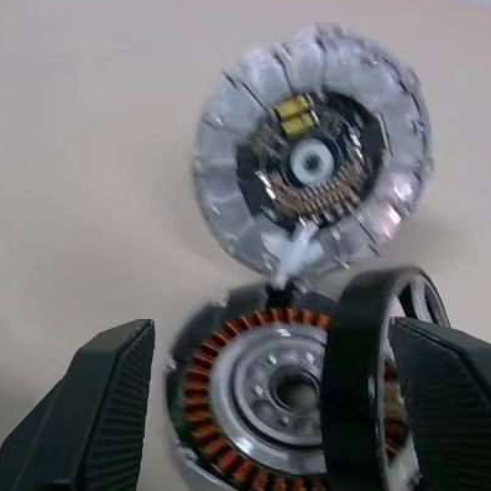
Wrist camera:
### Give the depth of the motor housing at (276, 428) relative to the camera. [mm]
158 mm

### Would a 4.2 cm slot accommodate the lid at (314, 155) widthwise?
no

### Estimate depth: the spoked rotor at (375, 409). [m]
0.109 m

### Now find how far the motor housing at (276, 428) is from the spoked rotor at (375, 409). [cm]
5.5 cm

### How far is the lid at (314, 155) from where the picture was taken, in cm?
18.5 cm

